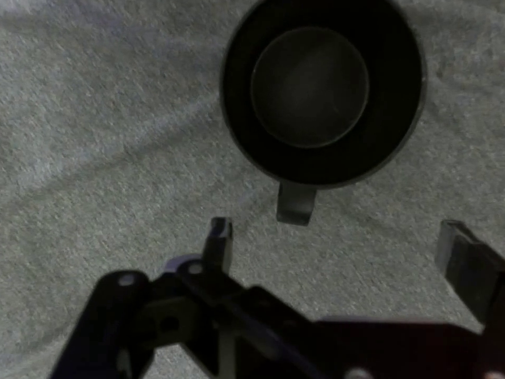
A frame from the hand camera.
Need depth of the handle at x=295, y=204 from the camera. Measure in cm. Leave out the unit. 17.8
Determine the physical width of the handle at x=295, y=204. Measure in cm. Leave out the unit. 1.7
